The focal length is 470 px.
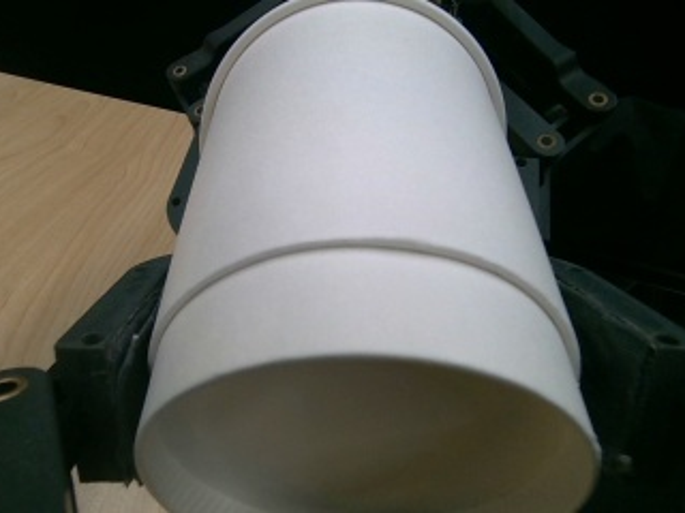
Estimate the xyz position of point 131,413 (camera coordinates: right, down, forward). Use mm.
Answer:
(-33, 25, 70)

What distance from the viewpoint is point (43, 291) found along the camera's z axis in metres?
0.266

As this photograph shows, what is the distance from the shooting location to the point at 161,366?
2.49 inches

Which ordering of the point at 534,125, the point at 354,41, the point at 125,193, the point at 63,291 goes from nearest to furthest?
the point at 354,41, the point at 534,125, the point at 63,291, the point at 125,193

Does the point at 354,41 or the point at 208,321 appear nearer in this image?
the point at 208,321

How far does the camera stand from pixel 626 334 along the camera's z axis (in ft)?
0.240

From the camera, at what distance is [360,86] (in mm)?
79

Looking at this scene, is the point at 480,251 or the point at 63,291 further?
the point at 63,291

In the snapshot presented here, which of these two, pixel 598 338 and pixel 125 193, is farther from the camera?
pixel 125 193

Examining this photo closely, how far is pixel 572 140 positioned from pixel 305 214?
11.2cm

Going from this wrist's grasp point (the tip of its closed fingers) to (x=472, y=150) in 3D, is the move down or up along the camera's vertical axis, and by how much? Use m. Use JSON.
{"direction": "up", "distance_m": 0.025}

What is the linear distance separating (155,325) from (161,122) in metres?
0.440

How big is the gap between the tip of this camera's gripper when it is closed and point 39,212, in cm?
30.0

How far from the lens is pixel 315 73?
0.082 m

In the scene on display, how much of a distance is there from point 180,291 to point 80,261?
270 millimetres

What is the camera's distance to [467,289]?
0.194 feet

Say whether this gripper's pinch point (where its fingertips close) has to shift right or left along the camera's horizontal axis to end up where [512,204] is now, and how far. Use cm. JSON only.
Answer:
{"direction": "right", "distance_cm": 2.8}

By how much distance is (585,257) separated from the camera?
0.384 metres

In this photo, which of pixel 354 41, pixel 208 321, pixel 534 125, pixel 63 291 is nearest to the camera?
pixel 208 321

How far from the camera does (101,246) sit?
1.005 ft

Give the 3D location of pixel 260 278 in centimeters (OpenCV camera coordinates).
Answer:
(-1.1, 0.3, 6.0)

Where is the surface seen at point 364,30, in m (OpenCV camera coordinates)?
(0.004, -0.043, 0.089)

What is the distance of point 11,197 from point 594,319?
1.235 feet

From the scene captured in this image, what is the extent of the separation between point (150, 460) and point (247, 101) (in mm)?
64

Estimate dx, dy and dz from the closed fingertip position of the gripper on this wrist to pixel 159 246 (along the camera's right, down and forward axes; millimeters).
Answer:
(-130, -14, 207)

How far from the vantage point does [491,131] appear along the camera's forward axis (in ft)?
0.292

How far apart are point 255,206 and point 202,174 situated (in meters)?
0.023
